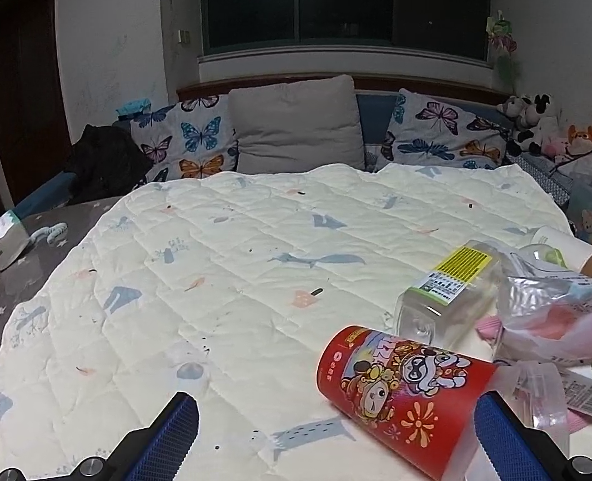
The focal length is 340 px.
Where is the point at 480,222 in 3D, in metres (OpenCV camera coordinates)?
(0.267, -0.035, 0.450)

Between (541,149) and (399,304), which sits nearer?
(399,304)

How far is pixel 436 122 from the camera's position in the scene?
1.45 metres

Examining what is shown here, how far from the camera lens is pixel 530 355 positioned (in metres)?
0.17

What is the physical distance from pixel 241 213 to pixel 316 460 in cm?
37.6

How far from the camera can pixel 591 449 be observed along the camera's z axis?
14.6 centimetres

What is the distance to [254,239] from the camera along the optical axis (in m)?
0.44

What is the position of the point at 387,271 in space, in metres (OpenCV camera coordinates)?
(0.098, 0.032, 0.357)

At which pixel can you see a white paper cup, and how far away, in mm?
(571,252), 284 mm

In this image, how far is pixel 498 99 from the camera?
1711 millimetres

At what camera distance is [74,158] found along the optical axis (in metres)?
1.55

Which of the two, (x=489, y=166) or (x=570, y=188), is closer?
(x=570, y=188)

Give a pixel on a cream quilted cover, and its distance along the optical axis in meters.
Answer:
[235, 288], 0.352 meters

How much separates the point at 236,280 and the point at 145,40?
6.189 feet

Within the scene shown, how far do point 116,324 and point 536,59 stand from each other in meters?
2.19

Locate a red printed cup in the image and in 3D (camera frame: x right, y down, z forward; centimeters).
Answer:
[393,394], at (5.2, 8.1, 16.4)

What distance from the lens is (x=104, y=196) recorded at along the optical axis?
1.51m

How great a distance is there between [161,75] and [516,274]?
2.01m

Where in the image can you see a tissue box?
(4, 244)

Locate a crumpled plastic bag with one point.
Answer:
[565,310]

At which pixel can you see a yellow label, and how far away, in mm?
(446, 294), 234 mm

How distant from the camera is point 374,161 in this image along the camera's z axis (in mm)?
1627
